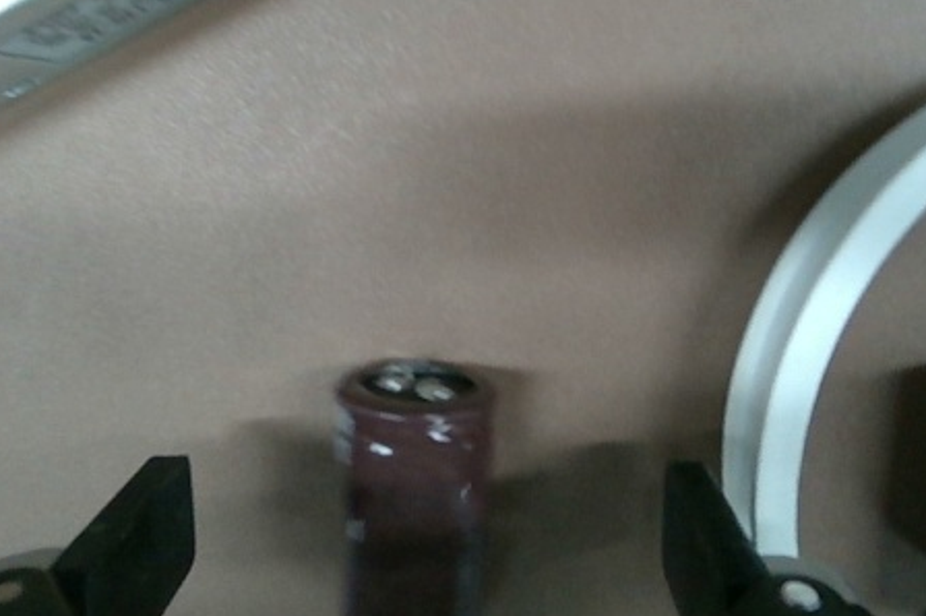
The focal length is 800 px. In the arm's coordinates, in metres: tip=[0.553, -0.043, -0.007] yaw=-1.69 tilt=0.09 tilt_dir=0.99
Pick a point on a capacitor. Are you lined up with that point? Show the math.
Capacitor: at (412, 513)
Going straight down, the gripper lands at: (427, 504)
Gap right in the picture: about 0.002 m
Gap up in the picture: about 0.009 m
Picture right, in the arm's axes = (cos(yaw), sin(yaw)) = (cos(-1.69), sin(-1.69)) = (-0.119, -0.993)
Picture up, in the arm's axes = (-sin(yaw), cos(yaw)) = (0.993, -0.119)
Move = gap right * picture right + gap up * picture up = 0.002 * (-0.119, -0.993) + 0.009 * (0.993, -0.119) = (0.009, -0.003) m
New position = tip + move = (0.553, -0.043) + (0.009, -0.003) = (0.562, -0.046) m
Length of the move = sqrt(0.009^2 + (-0.003)^2) = 0.009 m
Lined up (within 0.02 m)? 0.009 < 0.02, so yes
